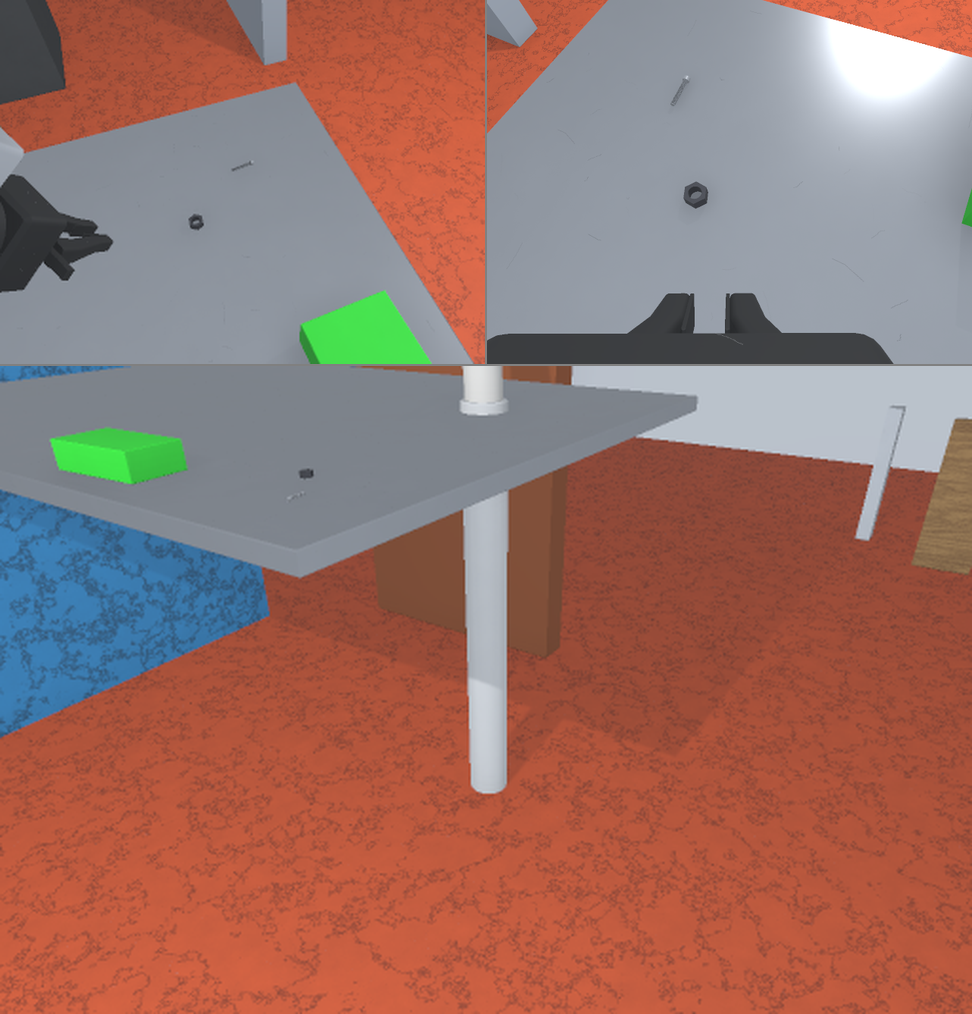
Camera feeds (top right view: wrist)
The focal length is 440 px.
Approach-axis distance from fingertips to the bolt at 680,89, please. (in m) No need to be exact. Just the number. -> 0.25
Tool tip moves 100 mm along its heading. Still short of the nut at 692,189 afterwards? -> yep
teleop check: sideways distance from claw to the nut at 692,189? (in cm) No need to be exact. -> left: 2
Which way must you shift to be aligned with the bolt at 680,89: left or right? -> left
